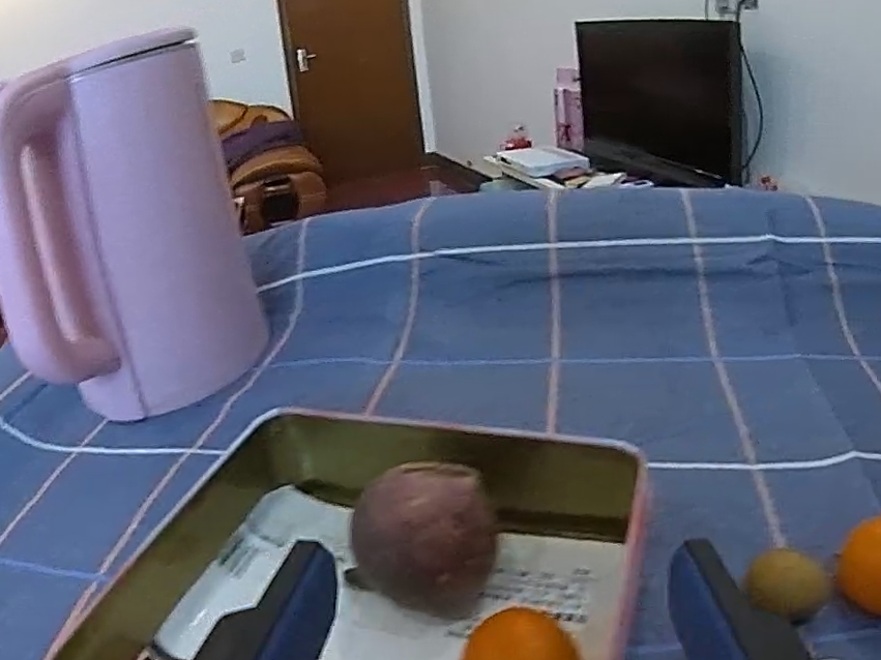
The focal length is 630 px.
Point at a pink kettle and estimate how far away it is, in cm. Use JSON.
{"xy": [94, 160], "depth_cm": 26.0}
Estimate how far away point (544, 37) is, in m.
2.42
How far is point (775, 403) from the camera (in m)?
0.29
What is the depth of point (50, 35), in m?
2.77
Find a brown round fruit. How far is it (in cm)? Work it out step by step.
Location: (422, 525)
Endpoints: (424, 462), (424, 610)
Size in pixels = 610 - 462 = 148 px
True size ≈ 4.6 cm
Distance = focal length · true size / size in pixels = 630 · 4.6 / 148 = 19.6 cm
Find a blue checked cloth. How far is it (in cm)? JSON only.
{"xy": [808, 366], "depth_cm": 31.6}
